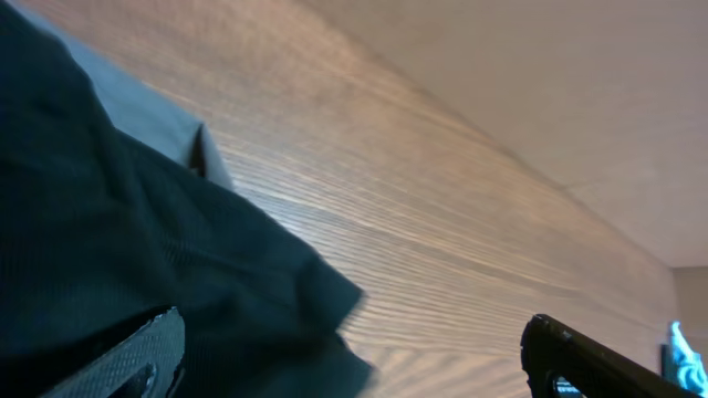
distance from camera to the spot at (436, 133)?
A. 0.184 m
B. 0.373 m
B
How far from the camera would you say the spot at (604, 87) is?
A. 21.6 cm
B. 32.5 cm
B
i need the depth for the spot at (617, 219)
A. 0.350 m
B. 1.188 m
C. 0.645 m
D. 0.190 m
C
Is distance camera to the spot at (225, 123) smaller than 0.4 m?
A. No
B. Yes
B
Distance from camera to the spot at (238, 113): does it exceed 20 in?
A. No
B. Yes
A
